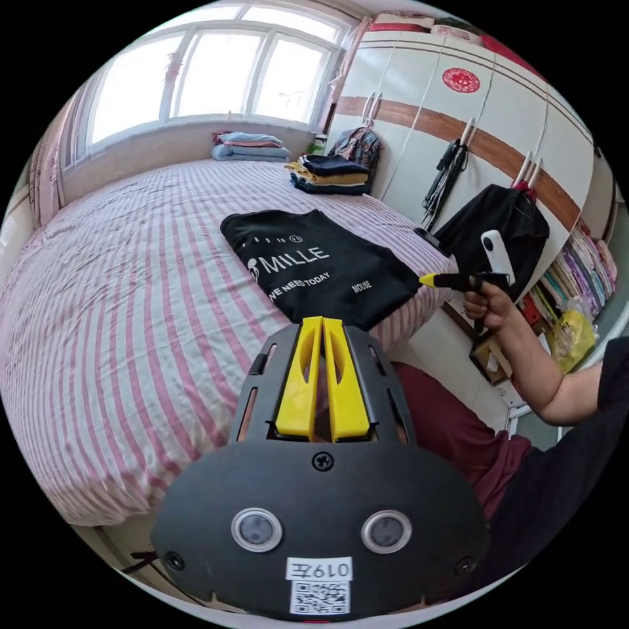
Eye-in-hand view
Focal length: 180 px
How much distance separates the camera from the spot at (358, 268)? About 51.6cm.
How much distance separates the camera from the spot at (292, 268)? About 46.5cm.
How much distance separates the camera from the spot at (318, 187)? About 104.9cm.
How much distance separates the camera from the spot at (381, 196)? About 210.4cm.
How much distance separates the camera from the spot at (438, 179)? About 144.0cm.
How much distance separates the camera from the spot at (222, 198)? About 77.0cm.
